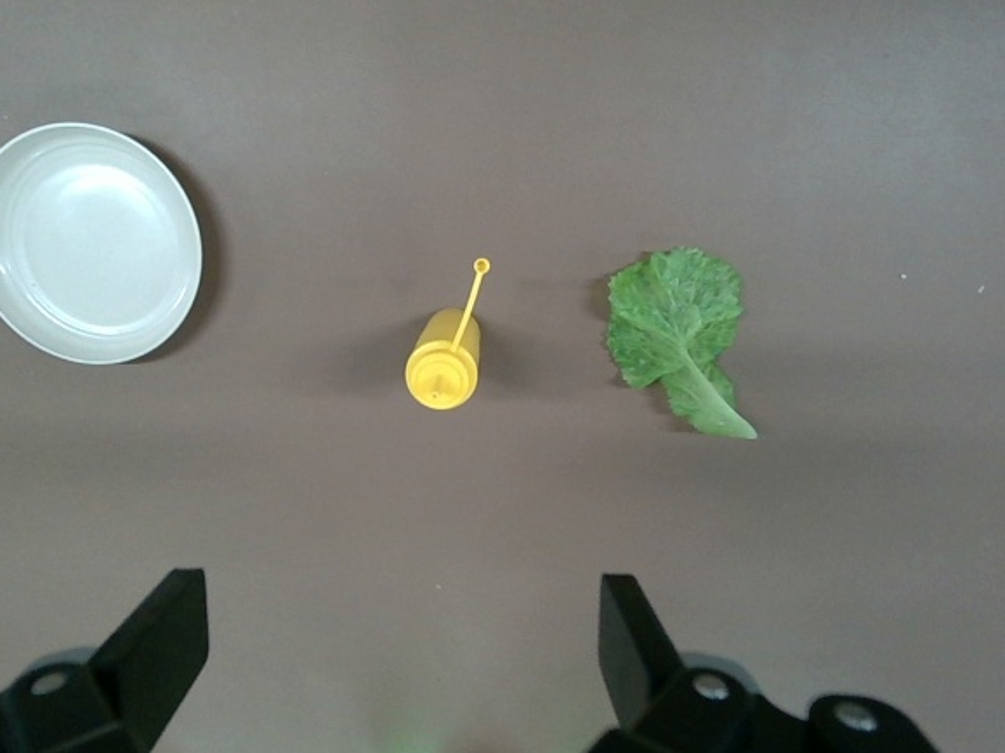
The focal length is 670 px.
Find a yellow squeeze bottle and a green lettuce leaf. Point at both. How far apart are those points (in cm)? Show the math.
Yellow squeeze bottle: at (443, 363), depth ≈ 42.9 cm
Green lettuce leaf: at (676, 299), depth ≈ 54.6 cm
Offset across the image ≈ 19.4 cm
Depth offset = 54.6 - 42.9 = 11.7 cm
Straight-line distance = sqrt(offset across the image^2 + depth offset^2) = sqrt(19.4^2 + 11.7^2) = 22.7 cm
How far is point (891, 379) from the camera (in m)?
0.571
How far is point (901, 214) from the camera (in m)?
0.541
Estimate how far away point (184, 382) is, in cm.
59.9
